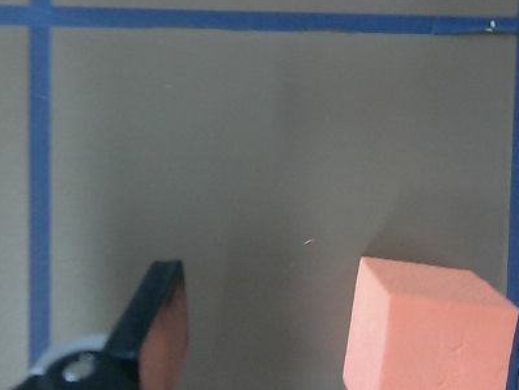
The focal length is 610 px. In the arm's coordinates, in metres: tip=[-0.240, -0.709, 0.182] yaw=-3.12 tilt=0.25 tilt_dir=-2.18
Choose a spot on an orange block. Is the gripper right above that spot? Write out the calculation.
Orange block: at (430, 340)
Going straight down, the gripper lands at: (305, 203)
Error right in the image: about 0.048 m
Error up in the image: about -0.054 m
Image right, in the arm's axes = (cos(yaw), sin(yaw)) = (cos(-3.12), sin(-3.12)) = (-1.000, -0.022)
Image up, in the arm's axes = (-sin(yaw), cos(yaw)) = (0.022, -1.000)
Move = error right * image right + error up * image up = 0.048 * (-1.000, -0.022) + (-0.054) * (0.022, -1.000) = (-0.049, 0.053) m
Goal = tip + move = (-0.240, -0.709) + (-0.049, 0.053) = (-0.289, -0.656) m
Length of the move = sqrt((-0.049)^2 + 0.053^2) = 0.072 m
Lined up (within 0.02 m)? 0.072 >= 0.02, so no
